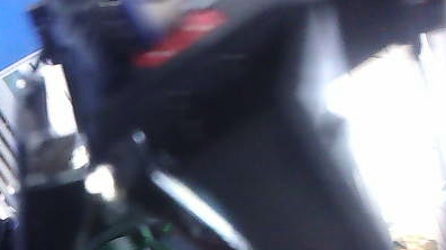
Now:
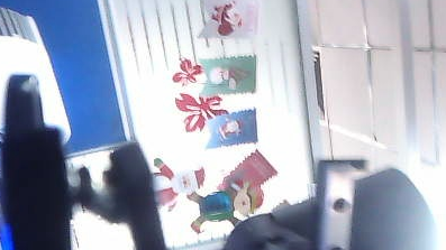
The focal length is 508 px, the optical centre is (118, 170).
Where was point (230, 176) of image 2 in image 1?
hidden
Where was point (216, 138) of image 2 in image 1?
hidden
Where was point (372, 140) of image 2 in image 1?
out of view
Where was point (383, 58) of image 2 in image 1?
out of view
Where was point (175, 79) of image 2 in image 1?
out of view
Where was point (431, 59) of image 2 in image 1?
out of view
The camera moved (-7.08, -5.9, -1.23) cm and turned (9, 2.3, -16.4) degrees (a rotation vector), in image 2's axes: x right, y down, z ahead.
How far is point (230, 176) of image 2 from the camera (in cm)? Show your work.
Match in image 1: hidden, so can't triangulate
Estimated depth ≈ 215.7 cm
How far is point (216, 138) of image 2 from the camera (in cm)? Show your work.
Match in image 1: hidden, so can't triangulate
Estimated depth ≈ 212.6 cm
